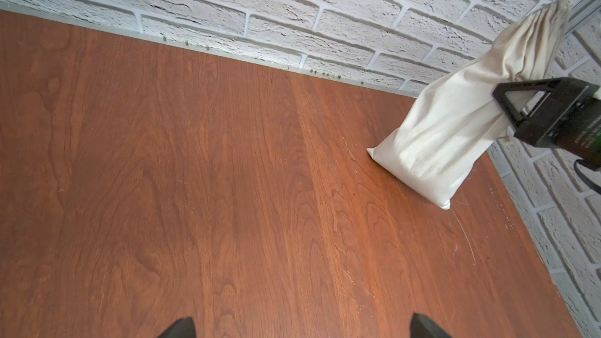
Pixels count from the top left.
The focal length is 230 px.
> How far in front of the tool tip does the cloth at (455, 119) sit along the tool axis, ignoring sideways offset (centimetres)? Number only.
31.6
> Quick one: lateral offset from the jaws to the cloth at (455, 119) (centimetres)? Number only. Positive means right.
+24.6
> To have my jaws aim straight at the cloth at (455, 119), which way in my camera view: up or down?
up
